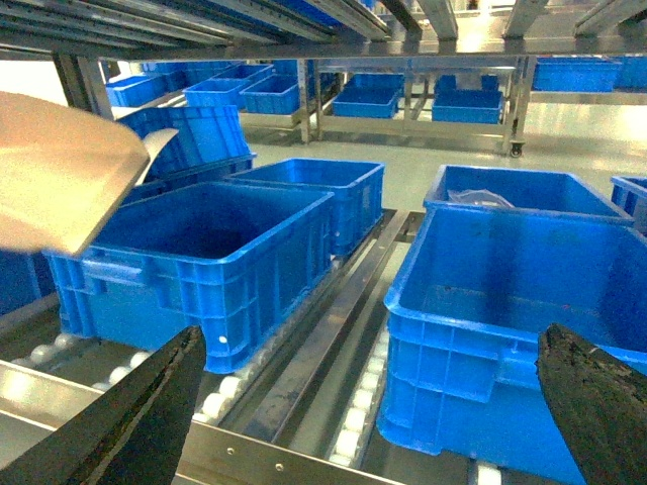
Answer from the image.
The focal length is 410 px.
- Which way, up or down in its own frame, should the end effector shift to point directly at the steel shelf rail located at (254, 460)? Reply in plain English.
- For pointing at the steel shelf rail located at (254, 460), the required vertical shift in gripper coordinates is down.
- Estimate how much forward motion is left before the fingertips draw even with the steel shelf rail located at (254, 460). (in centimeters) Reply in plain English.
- Projected onto the approach axis, the distance from the fingertips to the steel shelf rail located at (254, 460) comes to 17.7 centimeters.
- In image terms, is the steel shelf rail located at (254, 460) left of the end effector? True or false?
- True.
